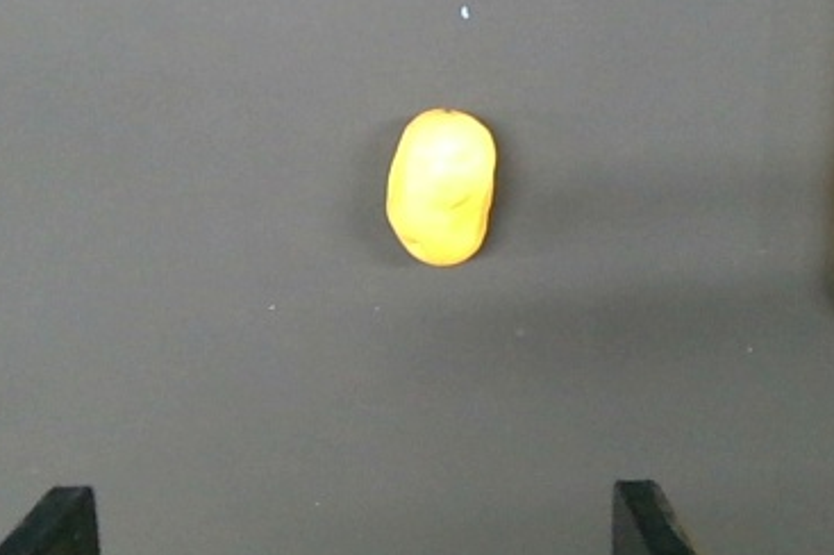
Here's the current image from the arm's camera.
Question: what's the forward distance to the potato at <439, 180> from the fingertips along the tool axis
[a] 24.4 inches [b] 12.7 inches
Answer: [b]

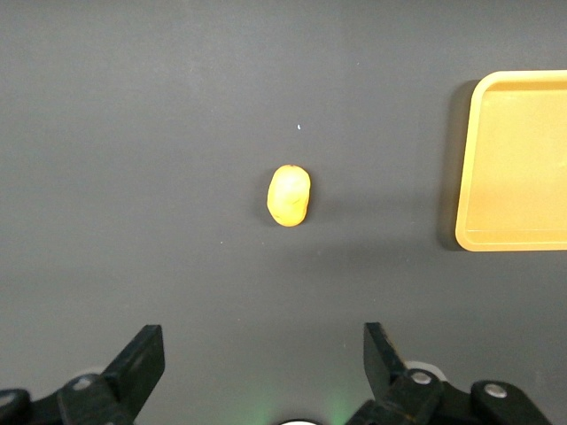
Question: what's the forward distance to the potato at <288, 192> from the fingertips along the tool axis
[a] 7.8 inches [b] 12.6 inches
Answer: [b]

